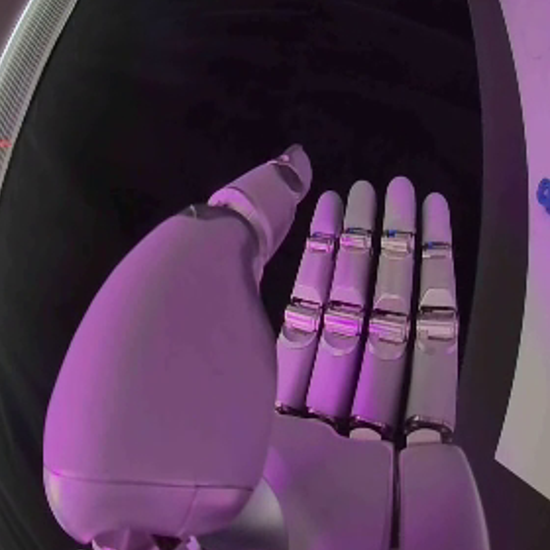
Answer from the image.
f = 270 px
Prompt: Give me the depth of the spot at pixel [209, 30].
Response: 63.0 centimeters

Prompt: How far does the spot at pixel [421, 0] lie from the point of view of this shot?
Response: 54.8 centimeters

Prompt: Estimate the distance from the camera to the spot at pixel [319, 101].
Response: 56.4 centimeters

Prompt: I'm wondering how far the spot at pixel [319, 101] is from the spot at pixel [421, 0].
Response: 44.2 centimeters

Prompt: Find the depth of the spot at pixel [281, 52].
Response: 59.1 centimeters

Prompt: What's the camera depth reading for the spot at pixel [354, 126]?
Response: 54.6 centimeters

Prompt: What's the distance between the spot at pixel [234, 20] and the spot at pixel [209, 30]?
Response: 7.7 centimeters

